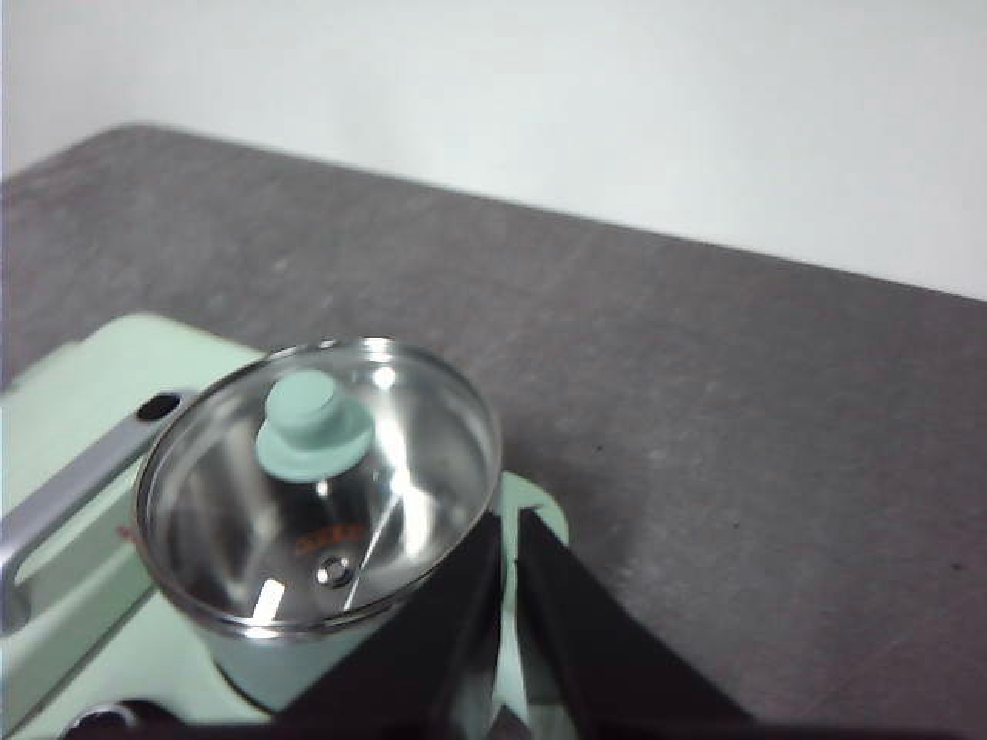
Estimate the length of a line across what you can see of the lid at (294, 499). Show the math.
True size ≈ 15.3 cm
Endpoints: (175, 603), (448, 367)
Apparent size = √((448 - 175)² + (603 - 367)²) = 361 px
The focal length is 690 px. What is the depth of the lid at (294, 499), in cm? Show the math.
Depth = focal length · true size / apparent size = 690 · 15.3 / 361 = 29.2 cm
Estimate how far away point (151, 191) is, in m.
0.811
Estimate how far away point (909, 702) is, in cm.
36.1
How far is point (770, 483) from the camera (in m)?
0.468
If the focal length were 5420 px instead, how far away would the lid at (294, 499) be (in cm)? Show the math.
Depth = focal length · true size / apparent size = 5420 · 15.3 / 361 = 229.7 cm
